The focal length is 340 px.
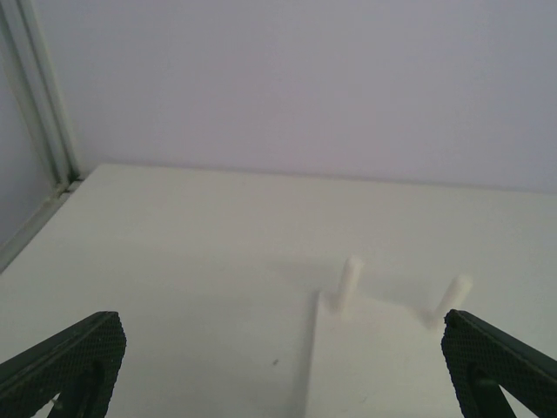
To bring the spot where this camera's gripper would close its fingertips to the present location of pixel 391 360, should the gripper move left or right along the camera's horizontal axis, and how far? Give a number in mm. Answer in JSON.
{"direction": "right", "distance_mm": 87}

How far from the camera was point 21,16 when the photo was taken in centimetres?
38.3

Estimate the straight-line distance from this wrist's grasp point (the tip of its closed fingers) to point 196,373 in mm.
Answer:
188

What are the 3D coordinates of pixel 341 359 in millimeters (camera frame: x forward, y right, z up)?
(260, 49, -112)

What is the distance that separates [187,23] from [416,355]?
0.41 m

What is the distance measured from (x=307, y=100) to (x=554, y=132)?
344mm

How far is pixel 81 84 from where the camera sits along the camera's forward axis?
0.44 metres

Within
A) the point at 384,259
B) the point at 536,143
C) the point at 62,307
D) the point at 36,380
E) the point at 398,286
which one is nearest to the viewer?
the point at 36,380

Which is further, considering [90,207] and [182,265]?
[90,207]

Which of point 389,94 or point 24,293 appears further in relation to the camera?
point 389,94

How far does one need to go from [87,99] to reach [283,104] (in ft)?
0.85

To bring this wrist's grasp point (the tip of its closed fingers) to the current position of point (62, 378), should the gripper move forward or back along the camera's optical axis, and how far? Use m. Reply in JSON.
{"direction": "back", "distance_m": 0.024}

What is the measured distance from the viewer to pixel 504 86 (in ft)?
1.41

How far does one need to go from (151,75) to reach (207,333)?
1.069ft

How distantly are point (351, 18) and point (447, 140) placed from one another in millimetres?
214

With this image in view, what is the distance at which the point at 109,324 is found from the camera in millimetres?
89

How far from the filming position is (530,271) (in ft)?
1.21

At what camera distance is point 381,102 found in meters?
0.44

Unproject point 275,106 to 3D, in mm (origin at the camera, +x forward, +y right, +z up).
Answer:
(450, -2, 140)

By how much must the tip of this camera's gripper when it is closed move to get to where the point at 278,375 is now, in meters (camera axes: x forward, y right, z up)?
(0.159, 0.000, -0.088)

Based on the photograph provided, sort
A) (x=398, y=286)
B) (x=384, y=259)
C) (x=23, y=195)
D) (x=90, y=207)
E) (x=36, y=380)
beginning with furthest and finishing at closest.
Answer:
(x=23, y=195) > (x=90, y=207) > (x=384, y=259) > (x=398, y=286) > (x=36, y=380)

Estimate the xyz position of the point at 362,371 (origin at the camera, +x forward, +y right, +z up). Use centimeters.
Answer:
(25.2, 6.3, -11.8)

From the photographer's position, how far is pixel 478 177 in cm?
50.7

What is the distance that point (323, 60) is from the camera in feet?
1.36

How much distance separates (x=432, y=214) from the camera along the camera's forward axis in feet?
1.46

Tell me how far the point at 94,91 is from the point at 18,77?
0.08 m

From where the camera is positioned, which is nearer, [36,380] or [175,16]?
[36,380]
